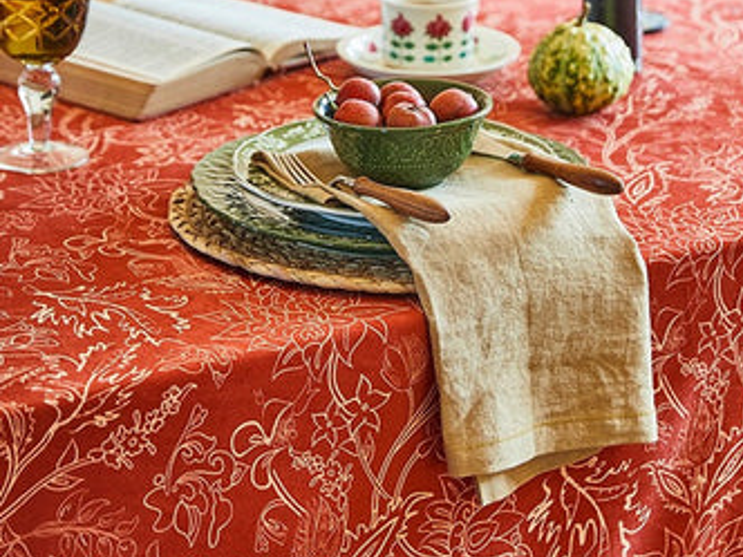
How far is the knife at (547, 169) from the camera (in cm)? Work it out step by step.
Opposite edges: (476, 142), (624, 190)
Actual span across the line of sight ≈ 10.3 cm
Span in pixels = √((624 − 476)² + (190 − 142)²) = 156 px
Focal length ≈ 1810 px
Depth = focal length × actual span / span in pixels = 1810 × 10.3 / 156 = 119.5 cm
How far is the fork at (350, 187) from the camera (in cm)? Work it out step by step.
Opposite edges: (252, 159), (450, 219)
Actual span across the line of sight ≈ 13.6 cm
Span in pixels = √((450 − 252)² + (219 − 159)²) = 207 px
Depth = focal length × actual span / span in pixels = 1810 × 13.6 / 207 = 118.9 cm
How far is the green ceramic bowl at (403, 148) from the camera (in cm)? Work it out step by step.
Opposite edges: (317, 120), (491, 99)
Actual span across the line of sight ≈ 11.5 cm
Span in pixels = √((491 − 317)² + (120 − 99)²) = 175 px
Depth = focal length × actual span / span in pixels = 1810 × 11.5 / 175 = 118.9 cm
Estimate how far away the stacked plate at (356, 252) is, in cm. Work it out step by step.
Opposite edges: (204, 156), (581, 161)
Actual span across the line of sight ≈ 24.6 cm
Span in pixels = √((581 − 204)² + (161 − 156)²) = 377 px
Depth = focal length × actual span / span in pixels = 1810 × 24.6 / 377 = 118.1 cm
